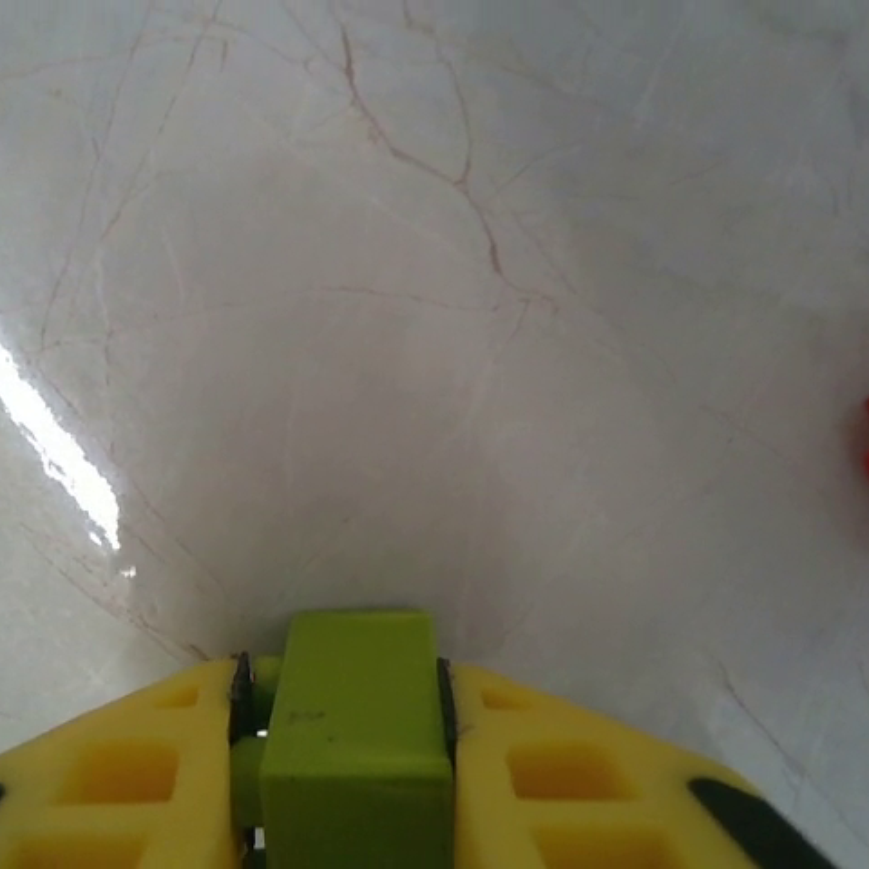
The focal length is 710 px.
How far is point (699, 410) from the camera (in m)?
0.094
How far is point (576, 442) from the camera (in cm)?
9.5
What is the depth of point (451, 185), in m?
0.085
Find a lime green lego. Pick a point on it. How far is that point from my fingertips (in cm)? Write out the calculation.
Where the fingertips would meet: at (341, 705), depth ≈ 9.3 cm
Lime green lego: at (357, 783), depth ≈ 6.9 cm
Forward = object depth − fingertip depth = 6.9 − 9.3 = -2.4 cm
Right of the fingertips ≈ 0.1 cm
Down from the fingertips ≈ -0.1 cm
Straight-line distance = √(forward² + right² + down²) = √((-2.4)² + 0.1² + (-0.1)²) = 2.4 cm
